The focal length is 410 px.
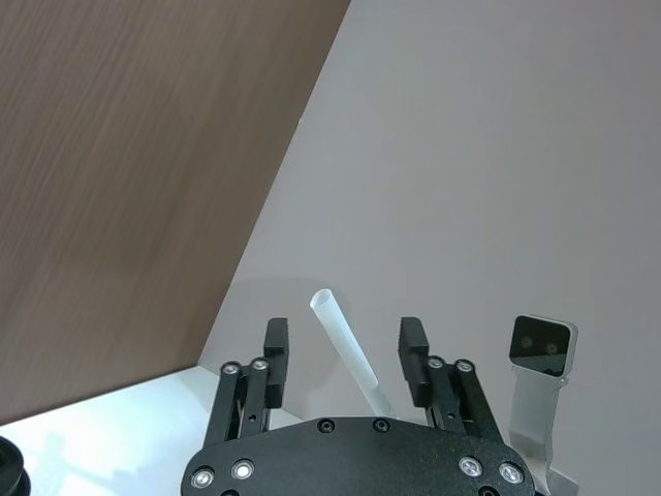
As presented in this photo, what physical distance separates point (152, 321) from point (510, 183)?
23.80 inches

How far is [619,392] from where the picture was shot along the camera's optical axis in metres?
0.552

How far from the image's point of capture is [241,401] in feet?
0.510

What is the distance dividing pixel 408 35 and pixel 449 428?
725 mm

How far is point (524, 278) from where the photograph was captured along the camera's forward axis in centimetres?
61.1

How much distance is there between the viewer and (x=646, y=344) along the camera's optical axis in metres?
0.544

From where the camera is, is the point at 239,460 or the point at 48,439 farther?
the point at 48,439

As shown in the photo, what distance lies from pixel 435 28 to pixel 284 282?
526mm

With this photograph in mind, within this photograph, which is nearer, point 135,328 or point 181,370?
point 135,328

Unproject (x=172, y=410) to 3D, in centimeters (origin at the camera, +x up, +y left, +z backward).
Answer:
(-25.5, 24.9, -64.2)

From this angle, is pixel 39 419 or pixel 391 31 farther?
pixel 391 31

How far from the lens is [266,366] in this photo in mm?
163

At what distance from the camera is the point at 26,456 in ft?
1.363

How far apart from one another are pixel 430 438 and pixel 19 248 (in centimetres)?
42.0

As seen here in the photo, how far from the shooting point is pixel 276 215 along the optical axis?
2.631ft

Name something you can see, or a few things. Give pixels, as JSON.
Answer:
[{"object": "straw", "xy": [349, 353]}]

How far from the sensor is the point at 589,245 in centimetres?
57.9

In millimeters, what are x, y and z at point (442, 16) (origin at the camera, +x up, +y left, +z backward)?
(400, -193, -688)
